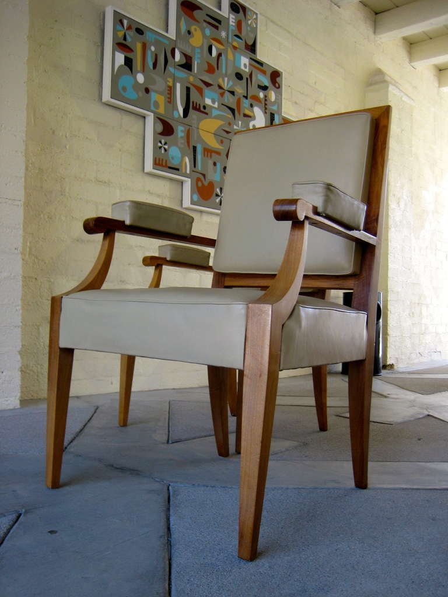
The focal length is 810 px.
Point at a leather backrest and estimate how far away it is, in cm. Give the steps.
Position in the image: (275, 180)
Opposite edges: (224, 271), (360, 112)
Size in pixels = sqrt((360 - 224)^2 + (271 - 112)^2) = 209 px
Real size: about 56.5 cm
Depth = focal length * real size / size in pixels = 810 * 56.5 / 209 = 219.0 cm
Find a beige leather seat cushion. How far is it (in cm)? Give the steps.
Position in the image: (203, 326)
Opposite edges: (62, 319), (363, 336)
Size in pixels = sqrt((363 - 62)^2 + (336 - 319)^2) = 301 px
Real size: about 62.9 cm
Depth = focal length * real size / size in pixels = 810 * 62.9 / 301 = 169.3 cm
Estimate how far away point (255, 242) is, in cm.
219.7
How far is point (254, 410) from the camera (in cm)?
153.9
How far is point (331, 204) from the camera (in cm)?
166.1
